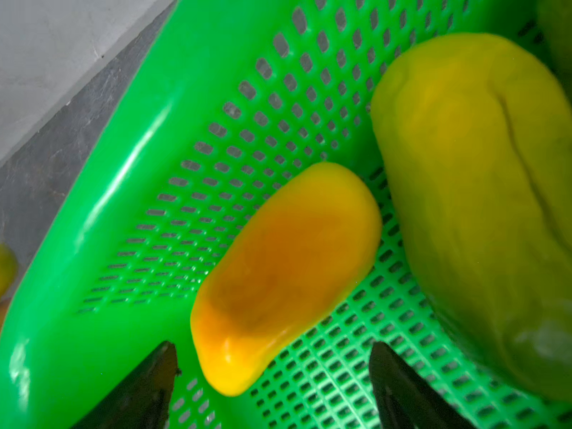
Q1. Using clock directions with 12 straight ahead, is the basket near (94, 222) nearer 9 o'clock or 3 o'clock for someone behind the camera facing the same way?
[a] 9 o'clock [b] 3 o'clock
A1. a

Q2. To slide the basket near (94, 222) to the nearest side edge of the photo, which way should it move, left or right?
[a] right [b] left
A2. b

